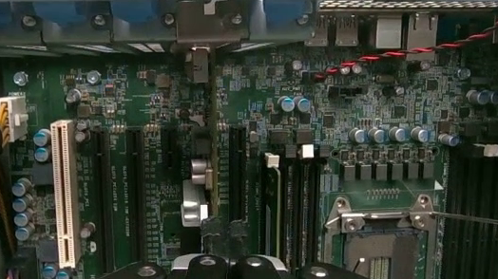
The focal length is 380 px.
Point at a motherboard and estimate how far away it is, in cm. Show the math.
Location: (233, 153)
Opposite edges: (10, 157), (449, 159)
Apparent span = √((449 − 10)² + (159 − 157)²) = 439 px
Real span ≈ 27.4 cm
Distance from the camera = focal length × real span ÷ apparent span = 380 × 27.4 ÷ 439 = 23.7 cm
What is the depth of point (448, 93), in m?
0.234
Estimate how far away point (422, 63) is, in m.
0.216
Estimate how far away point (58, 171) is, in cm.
21.0
